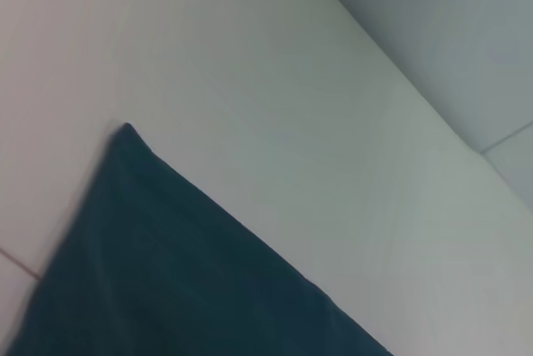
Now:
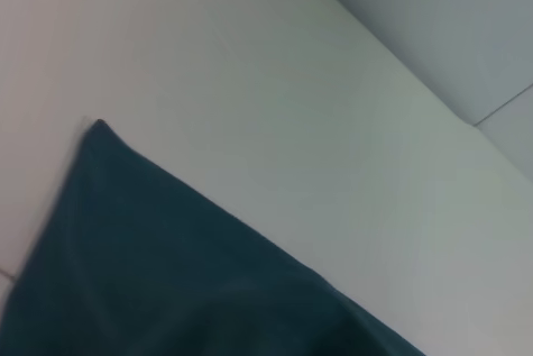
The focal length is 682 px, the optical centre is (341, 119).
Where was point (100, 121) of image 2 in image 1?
[127, 125]
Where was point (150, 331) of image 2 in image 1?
[164, 338]
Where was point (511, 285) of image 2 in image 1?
[506, 316]
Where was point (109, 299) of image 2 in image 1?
[126, 303]
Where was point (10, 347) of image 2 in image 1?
[31, 345]
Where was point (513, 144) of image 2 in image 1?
[516, 174]
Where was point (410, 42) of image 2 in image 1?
[423, 65]
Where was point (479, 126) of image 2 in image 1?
[485, 154]
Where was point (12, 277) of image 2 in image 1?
[36, 275]
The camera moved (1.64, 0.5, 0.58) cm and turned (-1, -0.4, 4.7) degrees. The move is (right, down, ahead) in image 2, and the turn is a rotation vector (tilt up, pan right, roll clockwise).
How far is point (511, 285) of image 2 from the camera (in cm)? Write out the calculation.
In image 1: (506, 316)
Lens distortion: small
Without the rotation = (506, 316) rotated by (1, 0.4, -4.7) degrees = (525, 289)
Disparity in x = 525 - 511 = 14 px
Pixels from centre = 525 - 341 = 184 px
Depth = (focal length × move right - pixels from centre × move ahead) / disparity = (682 × 1.64 - 184 × 0.58) / 14 = (1118.48 - 106.72) / 14 = 1011.76 / 14 = 72.3 cm
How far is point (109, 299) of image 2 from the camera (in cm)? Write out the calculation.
In image 1: (126, 303)
Lens distortion: small
Without the rotation = (126, 303) rotated by (1, 0.4, -4.7) degrees = (147, 307)
Disparity in x = 147 - 109 = 38 px
Pixels from centre = 147 - 341 = -194 px
Depth = (focal length × move right - pixels from centre × move ahead) / disparity = (682 × 1.64 - (-194) × 0.58) / 38 = (1118.48 - (-112.52)) / 38 = 1231 / 38 = 32.4 cm
